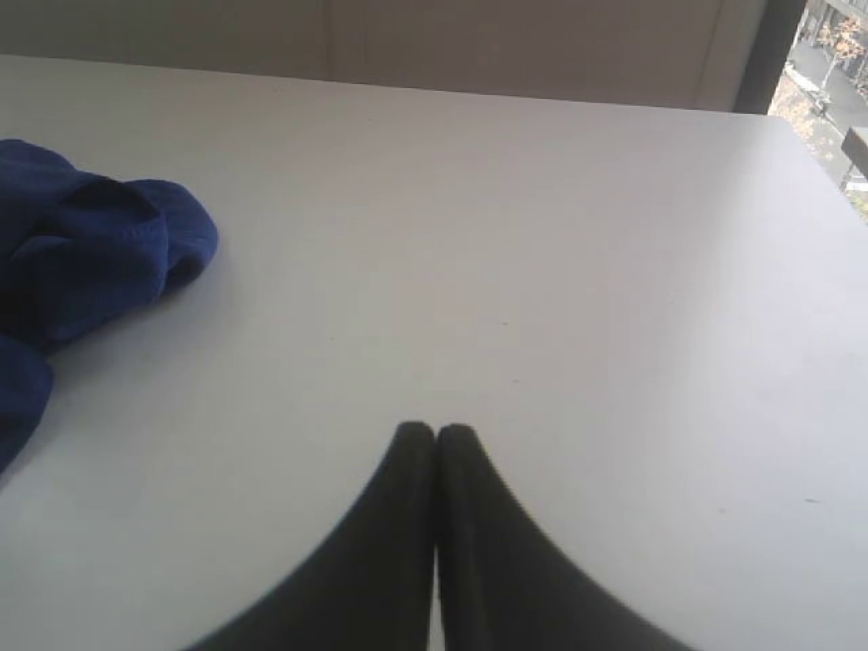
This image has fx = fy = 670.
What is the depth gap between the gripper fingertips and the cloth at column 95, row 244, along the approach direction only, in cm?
About 22.9 cm

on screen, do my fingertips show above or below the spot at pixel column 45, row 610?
Above

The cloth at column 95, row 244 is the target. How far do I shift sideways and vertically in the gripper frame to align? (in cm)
16.7 cm left, then 2.2 cm down

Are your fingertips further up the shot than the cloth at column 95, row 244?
No

